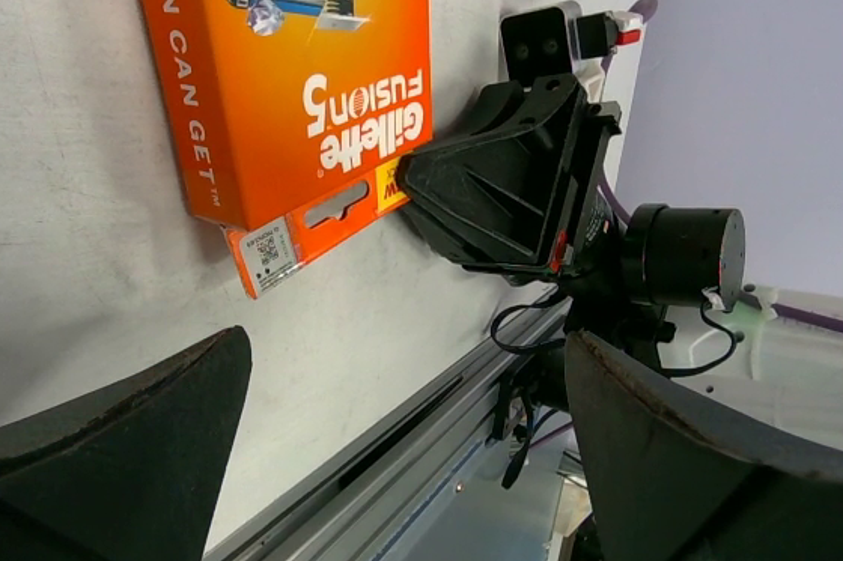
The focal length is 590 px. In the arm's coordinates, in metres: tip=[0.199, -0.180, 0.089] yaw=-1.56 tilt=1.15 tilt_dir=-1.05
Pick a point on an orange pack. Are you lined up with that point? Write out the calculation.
Orange pack: at (286, 9)
Spot straight below the gripper: (190, 277)
Gap right in the picture: about 0.020 m
Gap up in the picture: about 0.076 m
Picture right, in the arm's axes = (cos(yaw), sin(yaw)) = (cos(-1.56), sin(-1.56)) = (0.011, -1.000)
Picture up, in the arm's axes = (-sin(yaw), cos(yaw)) = (1.000, 0.011)
Move = gap right * picture right + gap up * picture up = 0.020 * (0.011, -1.000) + 0.076 * (1.000, 0.011) = (0.076, -0.019) m
New position = tip + move = (0.199, -0.180) + (0.076, -0.019) = (0.275, -0.199) m
Length of the move = sqrt(0.076^2 + (-0.019)^2) = 0.078 m
Lined up (within 0.02 m)? 0.078 >= 0.02, so no
